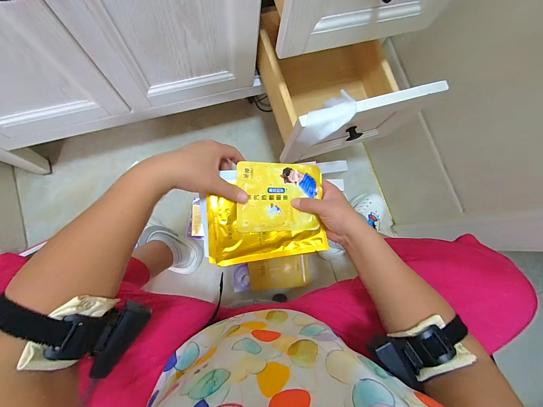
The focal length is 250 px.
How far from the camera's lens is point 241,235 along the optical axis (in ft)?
1.15

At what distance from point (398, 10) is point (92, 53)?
0.50 m

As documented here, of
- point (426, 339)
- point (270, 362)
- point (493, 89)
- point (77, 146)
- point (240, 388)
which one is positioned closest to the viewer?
point (240, 388)

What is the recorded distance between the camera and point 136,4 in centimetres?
35.6

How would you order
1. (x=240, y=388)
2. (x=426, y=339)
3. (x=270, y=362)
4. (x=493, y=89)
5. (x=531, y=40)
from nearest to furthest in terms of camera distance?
(x=240, y=388), (x=270, y=362), (x=426, y=339), (x=531, y=40), (x=493, y=89)

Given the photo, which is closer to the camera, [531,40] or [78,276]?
[78,276]

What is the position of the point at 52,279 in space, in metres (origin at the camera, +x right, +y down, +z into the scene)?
(-0.186, 0.064, 0.210)

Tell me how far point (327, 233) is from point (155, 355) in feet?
1.01

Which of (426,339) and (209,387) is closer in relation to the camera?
(209,387)

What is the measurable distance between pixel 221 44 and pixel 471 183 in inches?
24.65

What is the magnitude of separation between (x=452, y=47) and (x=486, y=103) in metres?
0.15

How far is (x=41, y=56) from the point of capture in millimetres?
386

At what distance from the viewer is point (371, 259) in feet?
1.13

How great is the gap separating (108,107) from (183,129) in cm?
28.3

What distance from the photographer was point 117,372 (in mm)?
330

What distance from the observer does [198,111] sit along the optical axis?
30.69 inches

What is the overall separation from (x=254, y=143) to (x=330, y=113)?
1.535ft

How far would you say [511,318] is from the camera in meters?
0.38

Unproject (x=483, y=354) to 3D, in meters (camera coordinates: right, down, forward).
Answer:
(0.248, 0.177, 0.290)

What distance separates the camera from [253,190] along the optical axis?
0.35m

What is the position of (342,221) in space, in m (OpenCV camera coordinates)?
(0.099, 0.025, 0.347)

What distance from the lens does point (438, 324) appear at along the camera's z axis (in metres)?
0.30

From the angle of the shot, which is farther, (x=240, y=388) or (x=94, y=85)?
(x=94, y=85)
